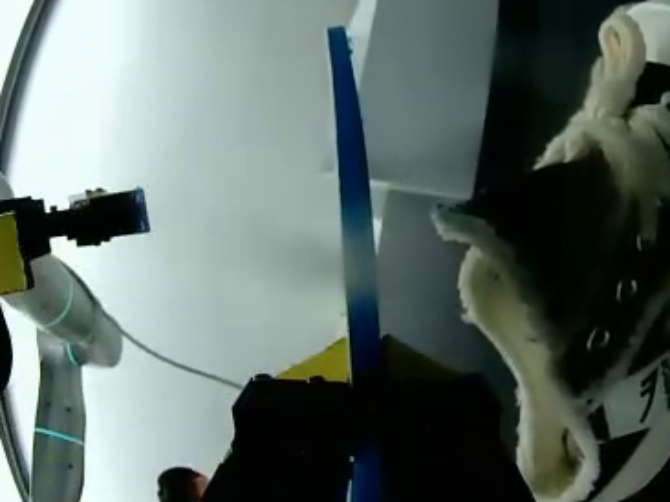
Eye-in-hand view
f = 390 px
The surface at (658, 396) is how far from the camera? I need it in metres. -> It's about 0.097 metres away.
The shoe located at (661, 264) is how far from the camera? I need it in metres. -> It's about 0.093 metres away.
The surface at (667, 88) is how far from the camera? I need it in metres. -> It's about 0.092 metres away.
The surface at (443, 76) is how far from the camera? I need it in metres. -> It's about 0.357 metres away.
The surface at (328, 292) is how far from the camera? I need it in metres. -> It's about 1.626 metres away.
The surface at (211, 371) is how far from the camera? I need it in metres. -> It's about 1.585 metres away.
